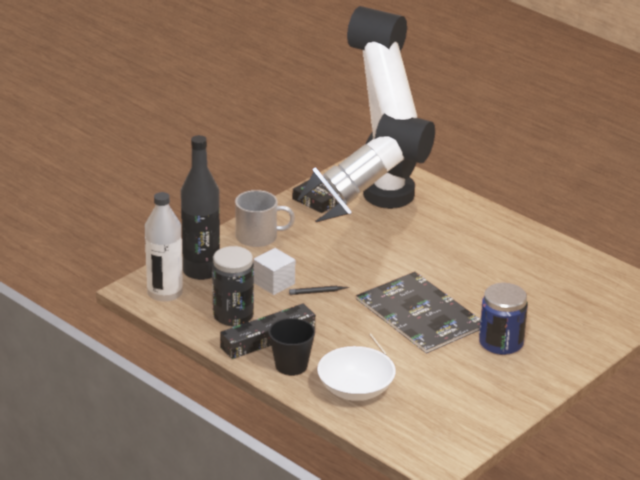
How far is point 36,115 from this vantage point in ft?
17.176

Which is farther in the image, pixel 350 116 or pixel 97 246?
pixel 350 116

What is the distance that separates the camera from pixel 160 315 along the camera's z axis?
3320mm

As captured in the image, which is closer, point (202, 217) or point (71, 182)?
point (202, 217)

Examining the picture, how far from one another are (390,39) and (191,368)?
1169 mm

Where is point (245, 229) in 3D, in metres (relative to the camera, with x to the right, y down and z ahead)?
(-0.153, -0.022, 3.516)

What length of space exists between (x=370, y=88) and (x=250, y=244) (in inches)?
15.89

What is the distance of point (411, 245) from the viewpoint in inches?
139.74

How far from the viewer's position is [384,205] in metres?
3.662

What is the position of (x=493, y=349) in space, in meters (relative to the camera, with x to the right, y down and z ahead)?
(0.326, 0.206, 3.225)

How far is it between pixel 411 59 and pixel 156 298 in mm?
2436

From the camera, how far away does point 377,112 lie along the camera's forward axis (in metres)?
3.531

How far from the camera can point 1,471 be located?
3.234 meters

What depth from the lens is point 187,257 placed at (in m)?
3.409

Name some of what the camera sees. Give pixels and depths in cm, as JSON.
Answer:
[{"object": "mug", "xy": [259, 218], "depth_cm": 349.6}]

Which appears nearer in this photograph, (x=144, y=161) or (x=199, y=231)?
(x=199, y=231)

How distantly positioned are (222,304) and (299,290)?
0.187 meters

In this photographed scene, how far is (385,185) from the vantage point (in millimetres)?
3663
